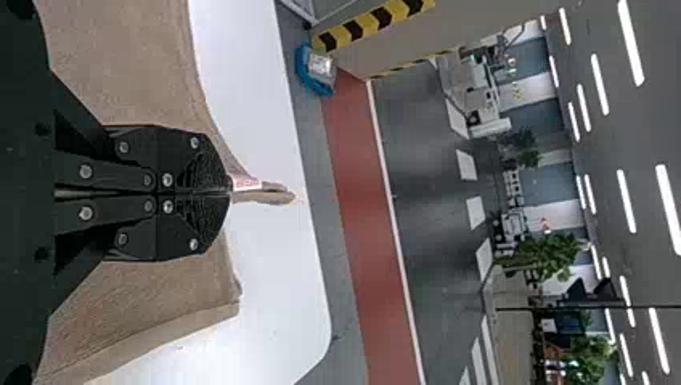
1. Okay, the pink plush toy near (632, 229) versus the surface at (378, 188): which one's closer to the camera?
no pink plush toy in view
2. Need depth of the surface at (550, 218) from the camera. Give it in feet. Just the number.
39.6
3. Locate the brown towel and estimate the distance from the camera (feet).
(121, 55), 0.9 ft
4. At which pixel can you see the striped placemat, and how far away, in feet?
no striped placemat in this image
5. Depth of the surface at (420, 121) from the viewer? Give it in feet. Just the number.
14.8
